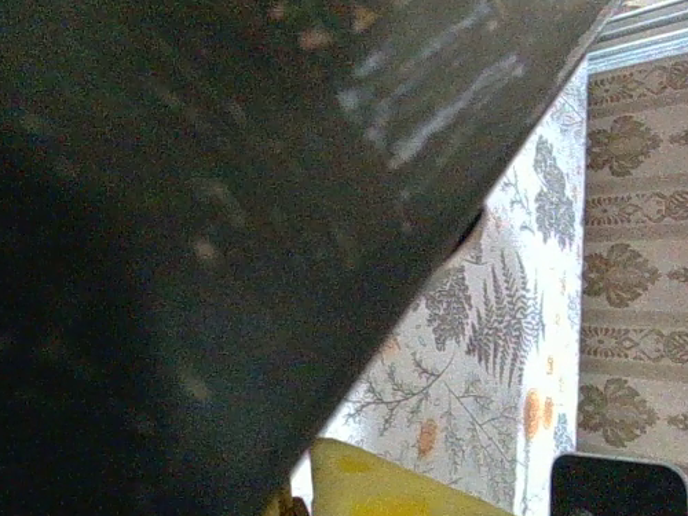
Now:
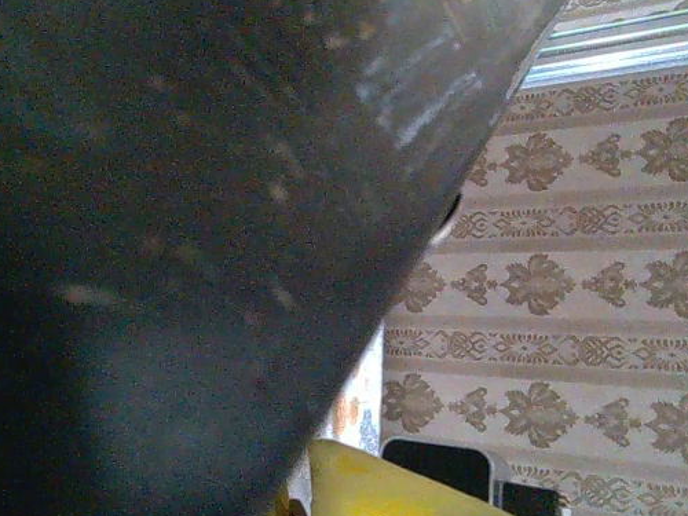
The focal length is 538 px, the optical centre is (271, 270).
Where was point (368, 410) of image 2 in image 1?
[563, 415]
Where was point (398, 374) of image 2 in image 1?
[597, 378]
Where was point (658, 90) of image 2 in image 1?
out of view
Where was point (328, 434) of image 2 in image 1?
[519, 434]
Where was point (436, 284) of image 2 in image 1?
[648, 274]
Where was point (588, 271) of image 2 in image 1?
out of view
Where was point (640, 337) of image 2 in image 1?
out of view
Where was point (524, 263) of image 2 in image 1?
out of view
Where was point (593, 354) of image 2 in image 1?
out of view
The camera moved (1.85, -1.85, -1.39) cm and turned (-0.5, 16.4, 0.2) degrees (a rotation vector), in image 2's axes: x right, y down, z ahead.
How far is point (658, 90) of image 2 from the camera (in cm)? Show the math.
Match in image 1: out of view, so can't triangulate
Depth ≈ 57.0 cm
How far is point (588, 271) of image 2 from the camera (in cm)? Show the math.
Match in image 1: out of view, so can't triangulate
Depth ≈ 57.2 cm
